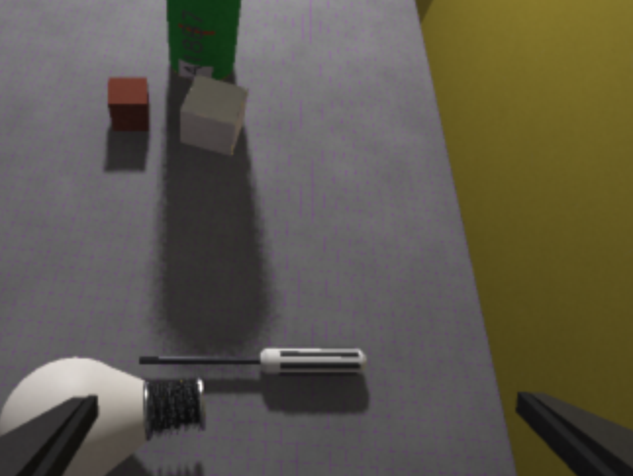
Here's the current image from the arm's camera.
The distance between the lens and the screwdriver at (283, 361) is 0.230 metres.
When the bulb at (118, 418) and point (157, 304) are compared by camera distance, the farther is point (157, 304).
From the bulb at (118, 418) to the block at (212, 114) it is 0.191 metres.
Between point (251, 361) and point (279, 267), the one that comes first in depth is point (251, 361).
The block at (212, 114) lies at roughly 0.279 metres from the camera.
